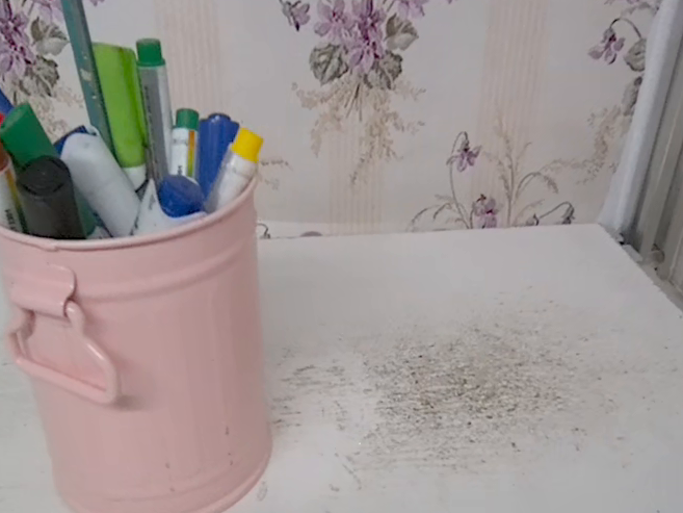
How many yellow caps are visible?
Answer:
One
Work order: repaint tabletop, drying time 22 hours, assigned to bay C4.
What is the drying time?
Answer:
The drying time is 22 hours.
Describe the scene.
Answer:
A pink metal bucket with a wire-style handle stands on a white surface and is packed with markers and pens. To its right, the surface has a patch of dark, speckled wear or dirt. Behind it is pale wallpaper with purple flowers and beige stripes.
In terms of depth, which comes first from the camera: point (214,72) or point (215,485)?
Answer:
point (215,485)
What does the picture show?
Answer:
It shows a pink bucket full of markers on a marked white surface in front of floral wallpaper.
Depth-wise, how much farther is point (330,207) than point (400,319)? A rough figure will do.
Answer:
111 millimeters
